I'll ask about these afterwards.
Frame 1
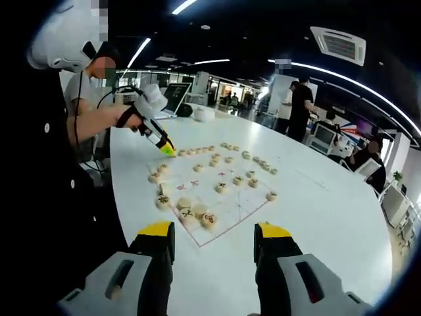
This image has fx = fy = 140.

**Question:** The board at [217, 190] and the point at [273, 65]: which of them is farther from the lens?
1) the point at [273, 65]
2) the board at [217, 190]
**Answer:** 1

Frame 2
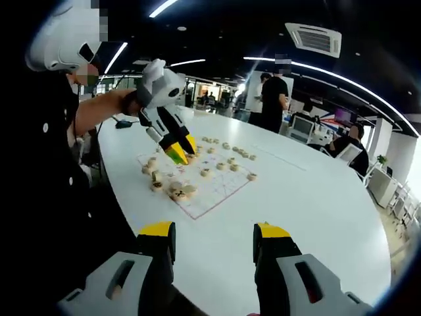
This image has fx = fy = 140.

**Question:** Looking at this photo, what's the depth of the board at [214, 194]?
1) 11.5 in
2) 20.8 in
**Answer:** 1

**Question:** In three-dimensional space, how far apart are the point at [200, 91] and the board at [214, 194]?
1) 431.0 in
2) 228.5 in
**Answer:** 2

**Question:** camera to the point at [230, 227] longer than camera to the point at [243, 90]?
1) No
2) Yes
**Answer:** 1

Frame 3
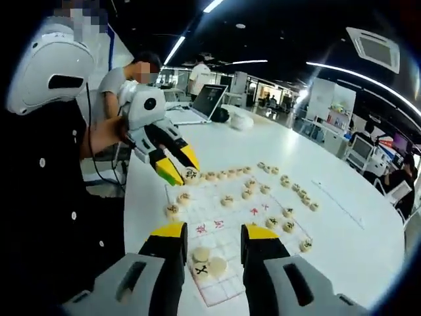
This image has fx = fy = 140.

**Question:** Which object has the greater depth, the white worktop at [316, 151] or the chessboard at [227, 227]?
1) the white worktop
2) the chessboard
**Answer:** 1

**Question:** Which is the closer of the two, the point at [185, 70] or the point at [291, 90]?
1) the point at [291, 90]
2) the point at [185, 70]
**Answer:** 1

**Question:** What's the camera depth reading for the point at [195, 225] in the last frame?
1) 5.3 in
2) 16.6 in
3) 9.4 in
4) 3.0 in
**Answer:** 3

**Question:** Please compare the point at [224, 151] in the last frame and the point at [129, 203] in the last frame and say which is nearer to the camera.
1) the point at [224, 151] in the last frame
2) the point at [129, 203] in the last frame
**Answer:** 2

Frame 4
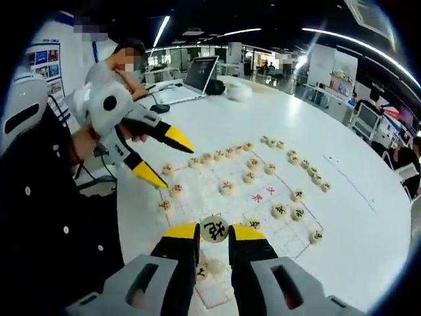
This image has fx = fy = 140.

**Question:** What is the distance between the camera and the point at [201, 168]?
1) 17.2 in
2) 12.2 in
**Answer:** 2

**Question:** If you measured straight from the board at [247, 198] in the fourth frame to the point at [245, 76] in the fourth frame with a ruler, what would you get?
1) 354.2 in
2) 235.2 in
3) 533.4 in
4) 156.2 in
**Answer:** 2

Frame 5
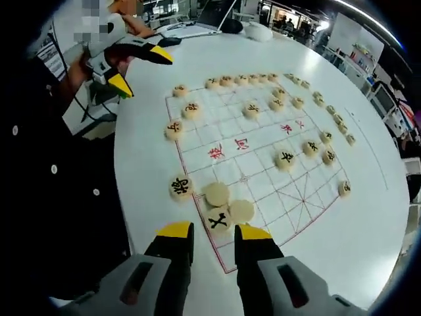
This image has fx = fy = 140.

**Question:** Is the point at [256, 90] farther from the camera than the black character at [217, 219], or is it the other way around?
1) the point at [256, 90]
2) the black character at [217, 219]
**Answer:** 1

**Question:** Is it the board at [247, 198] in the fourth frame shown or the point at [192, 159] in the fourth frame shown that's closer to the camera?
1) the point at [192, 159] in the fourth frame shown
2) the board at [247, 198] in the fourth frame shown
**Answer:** 2

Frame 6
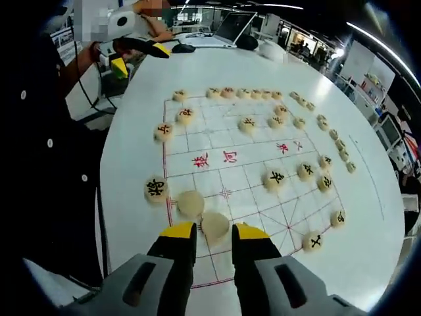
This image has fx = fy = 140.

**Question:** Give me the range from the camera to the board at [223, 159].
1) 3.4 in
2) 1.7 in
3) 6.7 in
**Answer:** 3

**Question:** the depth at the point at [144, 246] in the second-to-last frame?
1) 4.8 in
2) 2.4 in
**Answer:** 1

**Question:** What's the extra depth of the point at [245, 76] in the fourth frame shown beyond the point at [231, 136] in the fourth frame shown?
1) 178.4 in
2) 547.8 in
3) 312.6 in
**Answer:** 1

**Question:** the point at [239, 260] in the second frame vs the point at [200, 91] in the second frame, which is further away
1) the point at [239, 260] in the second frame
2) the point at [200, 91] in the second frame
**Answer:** 2

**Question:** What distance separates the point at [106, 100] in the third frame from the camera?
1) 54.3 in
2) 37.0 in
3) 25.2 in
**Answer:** 3

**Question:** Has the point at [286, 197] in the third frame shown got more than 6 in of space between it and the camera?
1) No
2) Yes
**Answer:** 2

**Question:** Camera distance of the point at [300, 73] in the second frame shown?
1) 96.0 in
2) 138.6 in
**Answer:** 2

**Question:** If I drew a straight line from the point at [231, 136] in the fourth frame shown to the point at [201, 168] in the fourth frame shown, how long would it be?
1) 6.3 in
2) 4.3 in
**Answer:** 1

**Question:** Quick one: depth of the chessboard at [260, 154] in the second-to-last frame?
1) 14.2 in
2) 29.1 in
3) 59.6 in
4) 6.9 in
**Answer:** 4

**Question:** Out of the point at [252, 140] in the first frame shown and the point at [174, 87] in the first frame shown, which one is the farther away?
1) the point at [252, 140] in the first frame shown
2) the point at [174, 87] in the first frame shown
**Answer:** 2

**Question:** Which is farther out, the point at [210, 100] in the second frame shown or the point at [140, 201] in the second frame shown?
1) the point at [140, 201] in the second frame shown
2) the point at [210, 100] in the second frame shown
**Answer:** 2

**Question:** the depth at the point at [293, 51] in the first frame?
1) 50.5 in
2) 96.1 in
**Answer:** 2

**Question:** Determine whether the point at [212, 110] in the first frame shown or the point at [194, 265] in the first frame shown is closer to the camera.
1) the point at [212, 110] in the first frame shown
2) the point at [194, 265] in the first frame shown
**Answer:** 2

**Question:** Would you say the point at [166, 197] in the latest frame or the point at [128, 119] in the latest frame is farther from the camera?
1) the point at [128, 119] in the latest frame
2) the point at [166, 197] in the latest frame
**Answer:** 1

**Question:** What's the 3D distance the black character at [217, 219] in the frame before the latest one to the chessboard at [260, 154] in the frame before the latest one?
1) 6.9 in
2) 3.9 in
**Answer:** 2

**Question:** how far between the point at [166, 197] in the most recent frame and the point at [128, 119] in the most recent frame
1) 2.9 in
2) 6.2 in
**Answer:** 2

